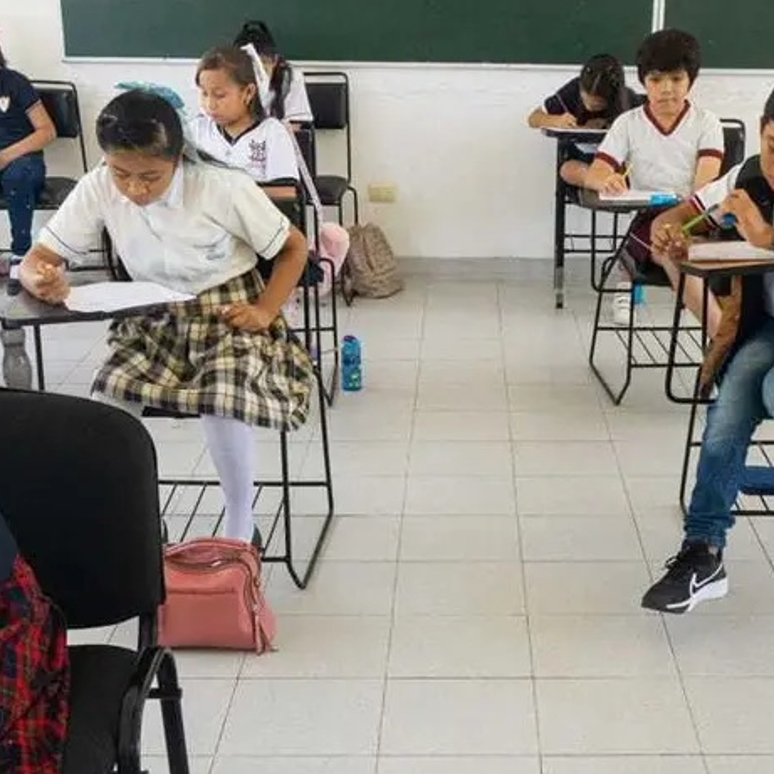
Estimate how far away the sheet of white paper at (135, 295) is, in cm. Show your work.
Edges: (65, 297), (192, 298)
Actual size ≈ 26.9 cm
Apparent size = √((192 - 65)² + (298 - 297)²) = 127 px
Focal length ≈ 1380 px
Depth = focal length · actual size / apparent size = 1380 · 26.9 / 127 = 292.3 cm
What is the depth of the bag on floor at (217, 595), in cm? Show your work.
Edges: (217, 536), (217, 651)
Actual size ≈ 24.7 cm
Apparent size = 651 - 536 = 115 px
Depth = focal length · actual size / apparent size = 1380 · 24.7 / 115 = 296.4 cm
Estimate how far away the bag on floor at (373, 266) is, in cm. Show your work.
Edges: (373, 222), (373, 299)
Actual size ≈ 34.5 cm
Apparent size = 299 - 222 = 77 px
Depth = focal length · actual size / apparent size = 1380 · 34.5 / 77 = 618.3 cm
